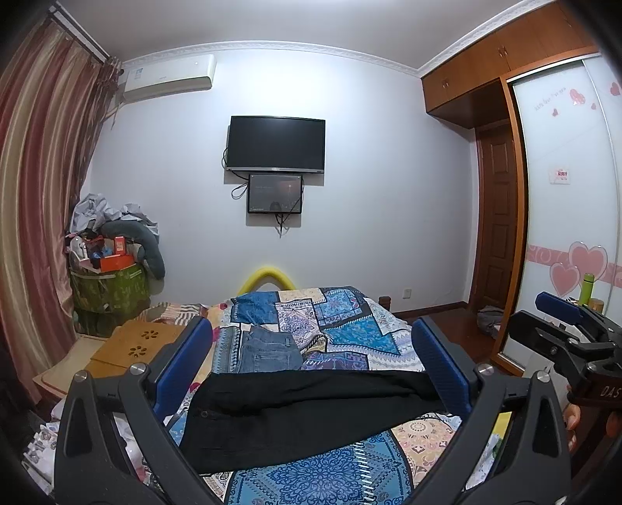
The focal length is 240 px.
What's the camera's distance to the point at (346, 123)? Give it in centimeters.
Close to 178.6 centimeters.
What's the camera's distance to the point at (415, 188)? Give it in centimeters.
Close to 201.4 centimeters.
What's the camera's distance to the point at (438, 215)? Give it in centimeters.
Close to 211.9 centimeters.
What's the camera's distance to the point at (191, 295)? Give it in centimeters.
Close to 173.4 centimeters.
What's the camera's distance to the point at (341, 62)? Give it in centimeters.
Close to 167.9 centimeters.
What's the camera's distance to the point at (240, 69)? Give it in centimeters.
Close to 151.9 centimeters.
